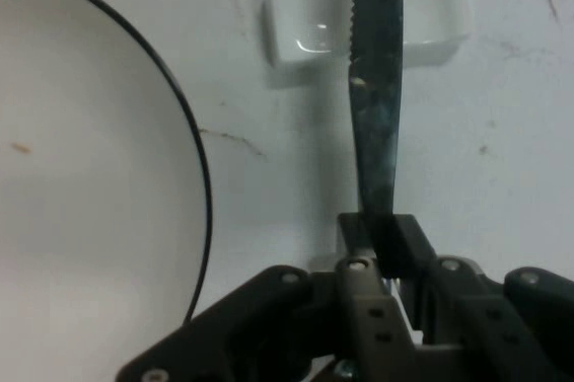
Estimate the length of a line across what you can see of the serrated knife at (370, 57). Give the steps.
Real span ≈ 1.5 cm
Edges: (350, 57), (402, 59)
Span in pixels = √((402 - 350)² + (59 - 57)²) = 52 px
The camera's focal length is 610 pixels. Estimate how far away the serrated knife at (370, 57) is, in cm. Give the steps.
Depth = focal length × real span / span in pixels = 610 × 1.5 / 52 = 17.6 cm
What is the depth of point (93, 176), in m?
0.232
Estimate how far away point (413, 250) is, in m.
0.150
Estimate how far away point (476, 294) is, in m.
0.121
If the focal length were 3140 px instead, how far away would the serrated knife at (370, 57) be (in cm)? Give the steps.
Depth = focal length × real span / span in pixels = 3140 × 1.5 / 52 = 90.6 cm
